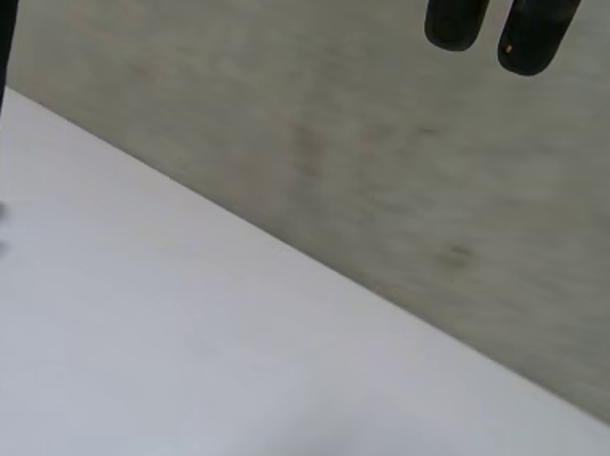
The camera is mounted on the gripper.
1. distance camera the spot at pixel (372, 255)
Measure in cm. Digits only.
63.8
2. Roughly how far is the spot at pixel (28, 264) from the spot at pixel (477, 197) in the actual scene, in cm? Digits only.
38.7
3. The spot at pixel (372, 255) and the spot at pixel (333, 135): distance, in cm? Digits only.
12.6
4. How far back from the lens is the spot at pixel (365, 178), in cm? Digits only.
63.0
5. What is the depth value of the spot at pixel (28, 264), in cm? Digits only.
43.5
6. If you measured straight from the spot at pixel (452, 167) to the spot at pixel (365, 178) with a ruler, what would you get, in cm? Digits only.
8.6
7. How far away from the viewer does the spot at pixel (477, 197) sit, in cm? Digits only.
58.5
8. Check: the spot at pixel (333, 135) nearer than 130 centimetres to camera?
yes
